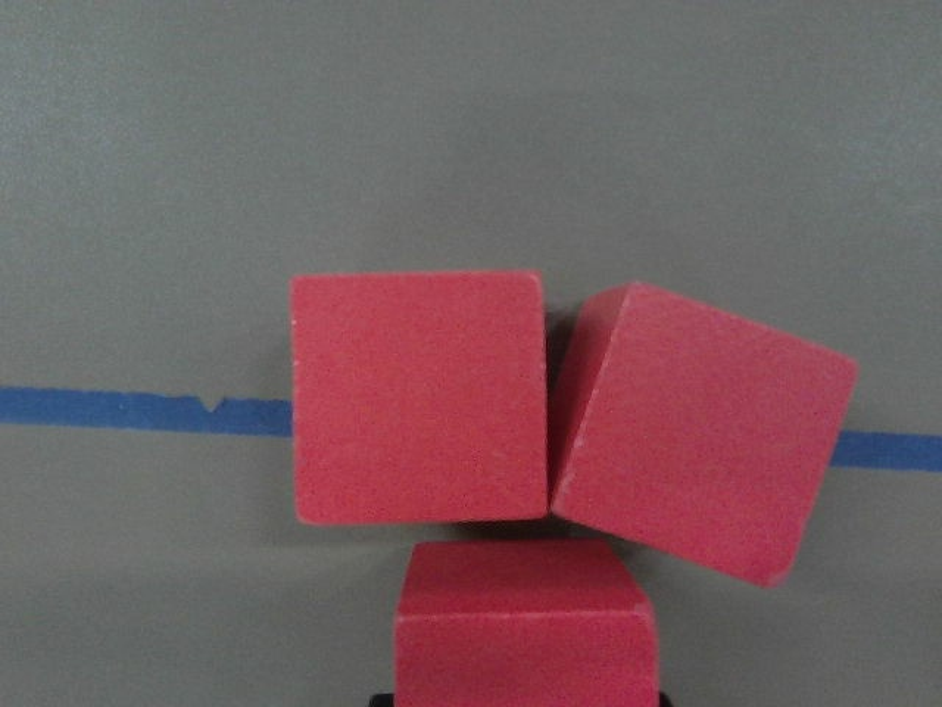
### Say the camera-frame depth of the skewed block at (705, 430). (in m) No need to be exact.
About 0.14 m from the camera.

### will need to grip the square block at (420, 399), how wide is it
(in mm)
I'd say 50 mm.

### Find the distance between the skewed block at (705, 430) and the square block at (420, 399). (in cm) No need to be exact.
Just about 6 cm.

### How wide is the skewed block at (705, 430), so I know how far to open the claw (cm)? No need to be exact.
The skewed block at (705, 430): about 6 cm.

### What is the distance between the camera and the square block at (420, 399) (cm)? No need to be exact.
Its depth is about 14 cm.

